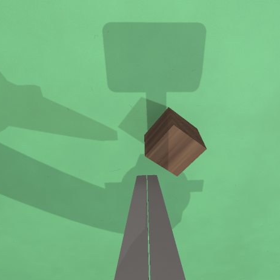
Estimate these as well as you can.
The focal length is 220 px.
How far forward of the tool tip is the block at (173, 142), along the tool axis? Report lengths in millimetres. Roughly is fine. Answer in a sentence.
The block at (173, 142) lies ahead of the gripper tips, along the gripper axis, by 11 millimetres.
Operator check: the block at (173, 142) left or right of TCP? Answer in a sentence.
To grasp the block at (173, 142), the jaws have to slide right.
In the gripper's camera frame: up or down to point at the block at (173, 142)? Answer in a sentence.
In image space, the end effector points at the block at (173, 142) after moving up.
